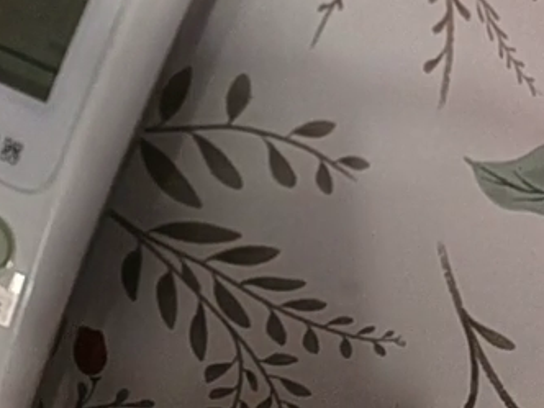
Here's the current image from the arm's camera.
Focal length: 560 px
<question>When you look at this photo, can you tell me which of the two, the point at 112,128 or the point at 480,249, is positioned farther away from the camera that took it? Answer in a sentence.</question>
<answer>Out of the point at 112,128 and the point at 480,249, the one further from the camera is the point at 480,249.</answer>
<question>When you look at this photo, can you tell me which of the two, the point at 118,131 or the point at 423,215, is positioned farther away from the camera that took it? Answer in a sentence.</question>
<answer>Out of the point at 118,131 and the point at 423,215, the one further from the camera is the point at 423,215.</answer>
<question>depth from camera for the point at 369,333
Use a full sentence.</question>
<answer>The distance from the camera to the point at 369,333 comes out to 9.3 centimeters.</answer>
